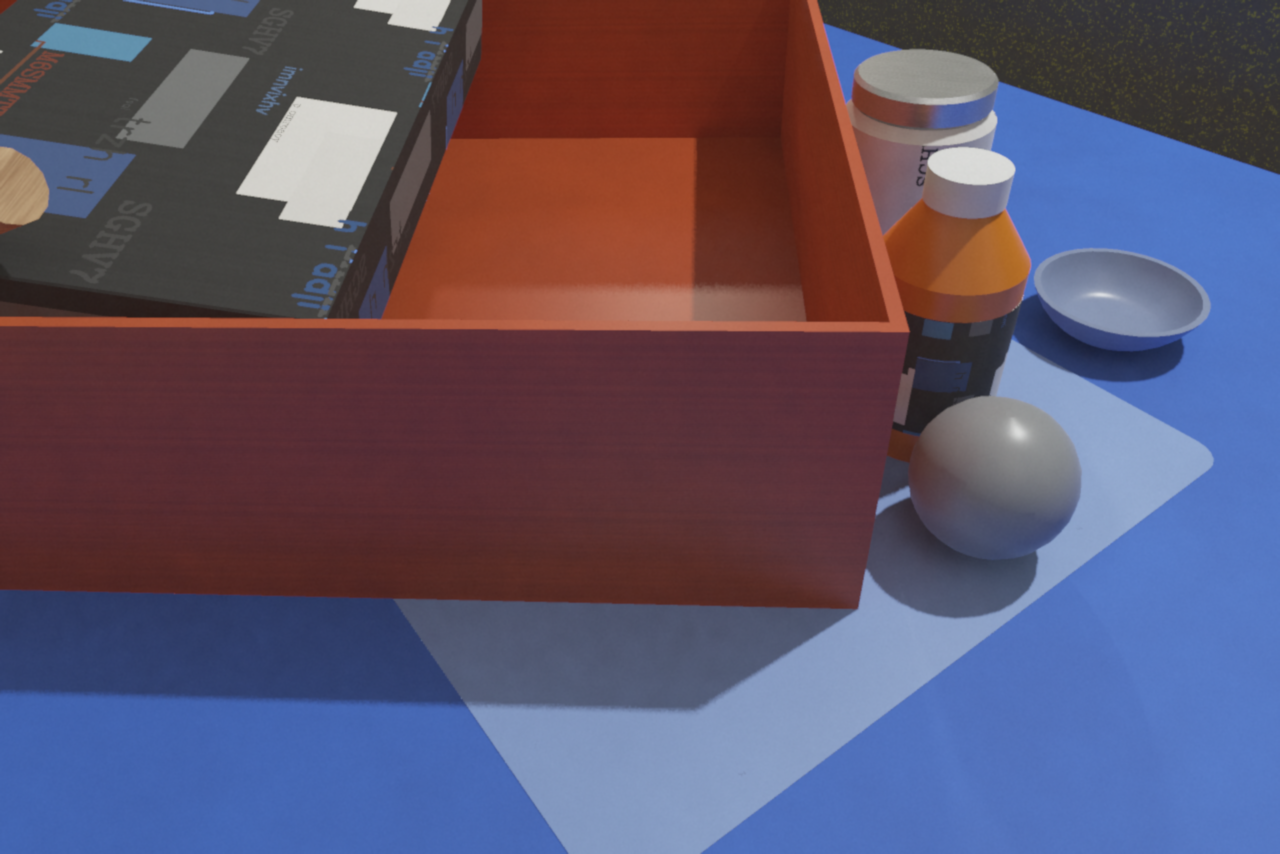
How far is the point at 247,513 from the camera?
0.329 m

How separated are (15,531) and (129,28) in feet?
0.813

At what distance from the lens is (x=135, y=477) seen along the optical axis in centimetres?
32.1

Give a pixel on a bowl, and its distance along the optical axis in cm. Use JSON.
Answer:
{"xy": [1119, 298], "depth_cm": 48.4}

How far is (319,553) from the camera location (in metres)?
0.341

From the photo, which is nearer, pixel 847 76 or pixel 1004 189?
pixel 1004 189

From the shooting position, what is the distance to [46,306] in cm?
33.6

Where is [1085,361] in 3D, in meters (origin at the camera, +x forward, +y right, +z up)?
(0.453, 0.209, 0.031)

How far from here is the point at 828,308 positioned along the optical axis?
1.309ft

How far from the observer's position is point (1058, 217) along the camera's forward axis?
55.8 centimetres

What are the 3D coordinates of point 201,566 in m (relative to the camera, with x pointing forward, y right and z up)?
(0.349, -0.158, -0.050)

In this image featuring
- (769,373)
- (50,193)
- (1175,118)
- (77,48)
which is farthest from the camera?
(1175,118)

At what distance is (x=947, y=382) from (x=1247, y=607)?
0.129m

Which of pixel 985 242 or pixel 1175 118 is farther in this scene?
pixel 1175 118

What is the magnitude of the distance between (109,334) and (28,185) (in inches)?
2.78

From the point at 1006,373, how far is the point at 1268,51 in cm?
39.1

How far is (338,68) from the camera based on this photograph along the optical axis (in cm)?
45.1

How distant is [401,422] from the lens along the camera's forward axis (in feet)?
0.981
